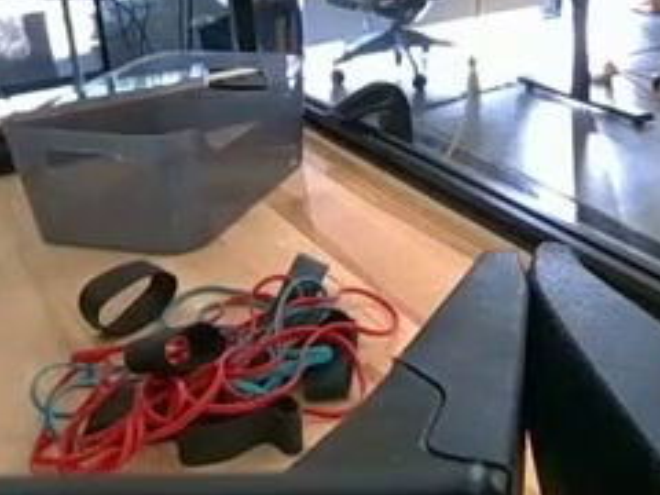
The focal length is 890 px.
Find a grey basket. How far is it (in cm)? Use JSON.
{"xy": [149, 158], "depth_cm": 52.7}
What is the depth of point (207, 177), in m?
0.55
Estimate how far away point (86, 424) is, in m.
0.38
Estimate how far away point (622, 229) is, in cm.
255.5
